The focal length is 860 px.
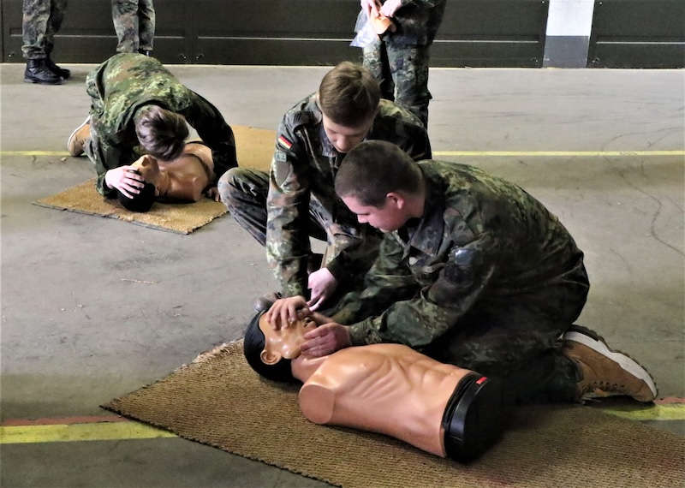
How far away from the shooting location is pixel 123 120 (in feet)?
13.7

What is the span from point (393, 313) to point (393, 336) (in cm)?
7

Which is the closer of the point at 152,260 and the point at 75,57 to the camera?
the point at 152,260

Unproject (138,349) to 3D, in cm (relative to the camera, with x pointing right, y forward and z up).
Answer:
(-70, 295, -36)

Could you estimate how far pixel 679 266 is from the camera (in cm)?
377

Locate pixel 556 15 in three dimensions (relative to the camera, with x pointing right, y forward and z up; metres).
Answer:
(2.06, 8.30, 2.20)

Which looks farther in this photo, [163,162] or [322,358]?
[163,162]

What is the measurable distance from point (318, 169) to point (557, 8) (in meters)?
6.05

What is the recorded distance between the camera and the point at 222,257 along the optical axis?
12.4ft

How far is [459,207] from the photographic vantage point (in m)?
2.34

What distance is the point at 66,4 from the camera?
23.3 feet

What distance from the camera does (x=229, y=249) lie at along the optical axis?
387 cm

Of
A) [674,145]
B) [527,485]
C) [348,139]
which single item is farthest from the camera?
[674,145]

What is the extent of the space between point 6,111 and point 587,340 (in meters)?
4.75

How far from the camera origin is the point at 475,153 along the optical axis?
17.9ft

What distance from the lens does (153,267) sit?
3643mm

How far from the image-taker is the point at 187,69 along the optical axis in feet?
25.6

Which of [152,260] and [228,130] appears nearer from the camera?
[152,260]

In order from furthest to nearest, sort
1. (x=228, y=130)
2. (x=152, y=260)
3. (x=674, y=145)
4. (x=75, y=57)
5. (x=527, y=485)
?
(x=75, y=57) > (x=674, y=145) > (x=228, y=130) > (x=152, y=260) > (x=527, y=485)

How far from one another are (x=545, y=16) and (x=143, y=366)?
6.58 meters

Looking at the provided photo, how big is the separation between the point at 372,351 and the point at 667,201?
2.80 m

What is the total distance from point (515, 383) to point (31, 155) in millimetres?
3579

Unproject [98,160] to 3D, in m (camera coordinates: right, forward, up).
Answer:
(-1.25, 4.42, 0.43)
